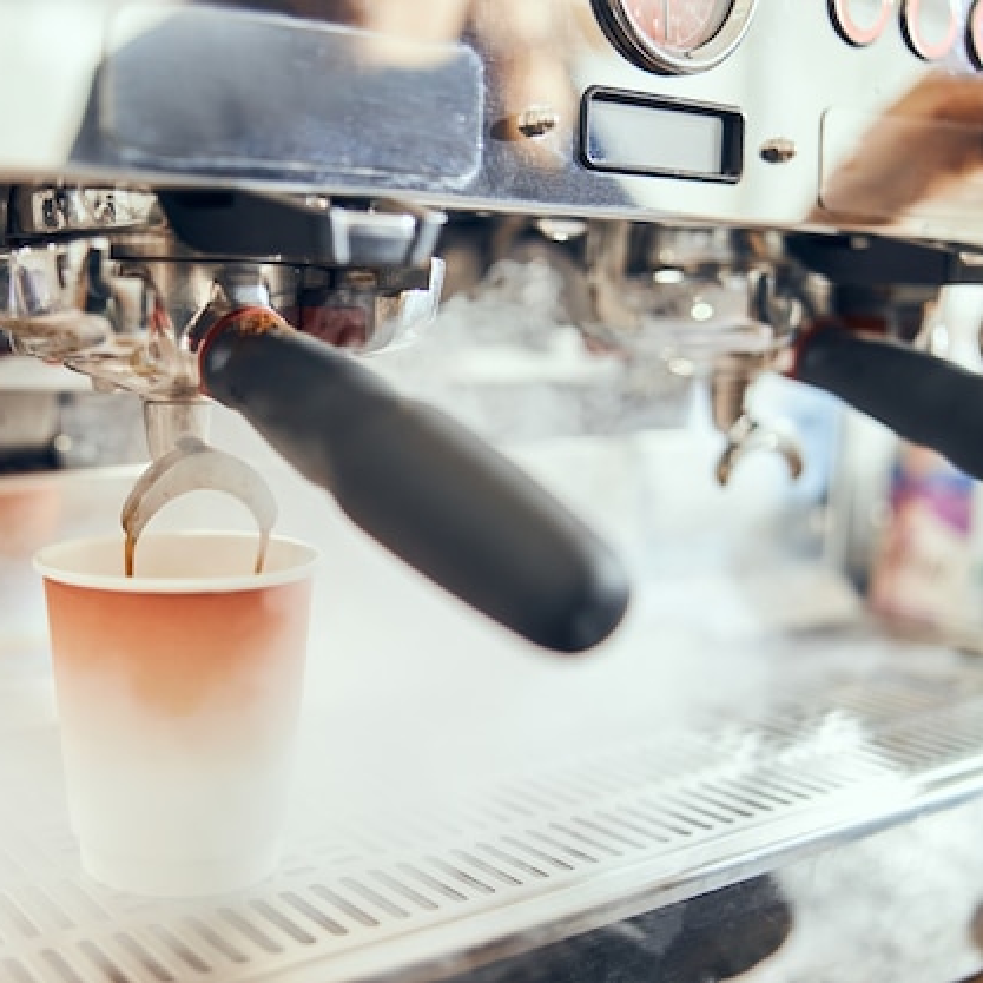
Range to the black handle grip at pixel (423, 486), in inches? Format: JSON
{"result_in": 18.1}

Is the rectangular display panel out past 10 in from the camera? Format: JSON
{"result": true}

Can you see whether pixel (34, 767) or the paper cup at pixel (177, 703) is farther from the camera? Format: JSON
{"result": "pixel (34, 767)"}

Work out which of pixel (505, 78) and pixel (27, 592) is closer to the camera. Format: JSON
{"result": "pixel (505, 78)"}

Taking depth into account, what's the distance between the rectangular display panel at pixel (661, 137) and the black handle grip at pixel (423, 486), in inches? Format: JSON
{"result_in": 6.4}

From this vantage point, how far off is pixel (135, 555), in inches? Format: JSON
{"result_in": 24.3}

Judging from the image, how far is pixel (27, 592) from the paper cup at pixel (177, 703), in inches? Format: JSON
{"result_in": 6.4}

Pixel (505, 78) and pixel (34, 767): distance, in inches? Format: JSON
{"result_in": 10.9}

